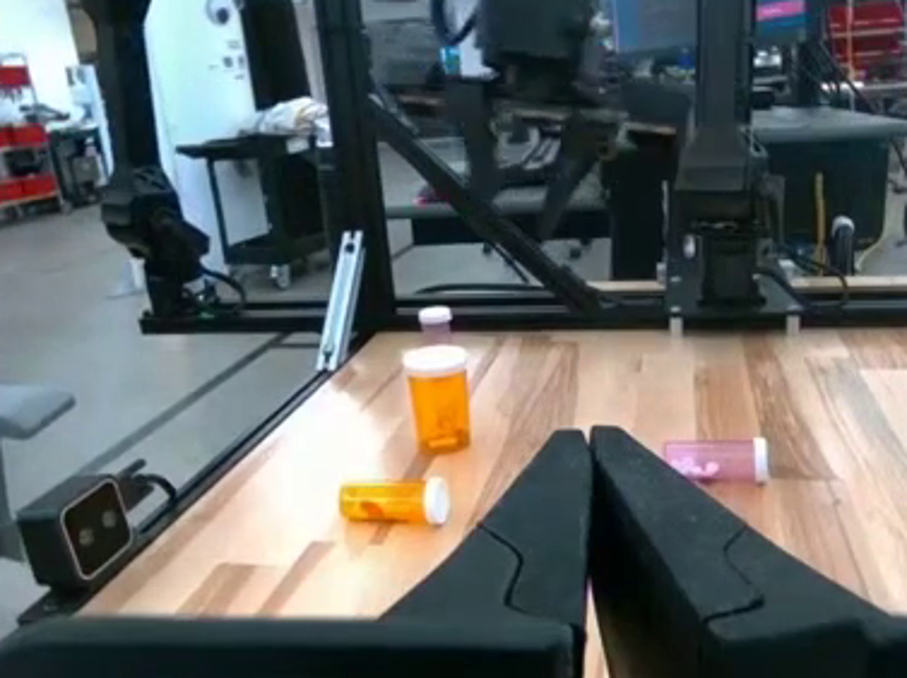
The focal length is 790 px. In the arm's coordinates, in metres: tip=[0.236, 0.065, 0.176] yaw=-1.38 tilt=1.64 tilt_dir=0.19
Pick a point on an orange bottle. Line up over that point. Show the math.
Orange bottle: at (436, 361)
Spot straight below the gripper: below the picture
Offset right in the picture ≈ -0.081 m
Offset up in the picture ≈ 0.423 m
Picture right, in the arm's axes = (cos(yaw), sin(yaw)) = (cos(-1.38), sin(-1.38)) = (0.190, -0.982)
Picture up, in the arm's axes = (-sin(yaw), cos(yaw)) = (0.982, 0.190)
Move = offset right · picture right + offset up · picture up = -0.081 · (0.190, -0.982) + 0.423 · (0.982, 0.190) = (0.400, 0.160) m
Target = tip + move = (0.236, 0.065) + (0.400, 0.160) = (0.636, 0.225) m
Length of the move = √(0.400² + 0.160²) = 0.431 m
Already lined up (within 0.02 m)? 0.431 ≥ 0.02, so no
